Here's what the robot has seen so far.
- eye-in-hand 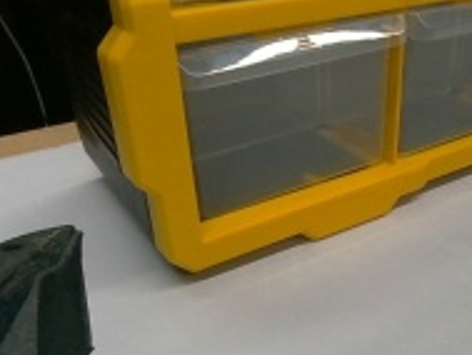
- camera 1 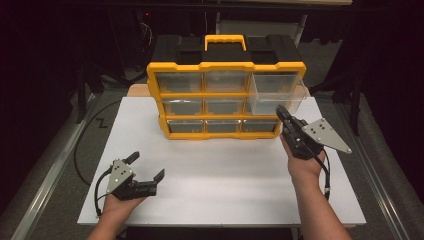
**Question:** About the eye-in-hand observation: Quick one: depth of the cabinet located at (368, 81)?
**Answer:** 10.8 inches

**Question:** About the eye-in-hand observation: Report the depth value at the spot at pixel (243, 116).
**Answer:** 9.8 inches

